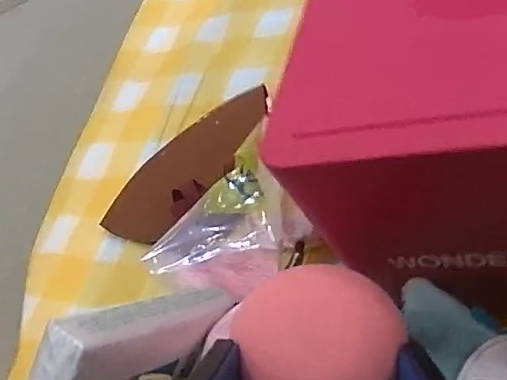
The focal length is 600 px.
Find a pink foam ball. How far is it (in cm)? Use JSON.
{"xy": [318, 334], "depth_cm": 14.6}
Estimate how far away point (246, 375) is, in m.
0.147
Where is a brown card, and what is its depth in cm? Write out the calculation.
Location: (162, 191)
Edge pixels: (117, 235), (265, 90)
Size in pixels = sqrt((265 - 117)**2 + (235 - 90)**2) = 207 px
Real size ~ 12.5 cm
Distance from the camera = focal length * real size / size in pixels = 600 * 12.5 / 207 = 36.2 cm
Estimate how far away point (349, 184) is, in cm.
15.9
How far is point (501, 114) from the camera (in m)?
0.137
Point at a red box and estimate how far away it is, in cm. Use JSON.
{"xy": [482, 115], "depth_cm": 13.9}
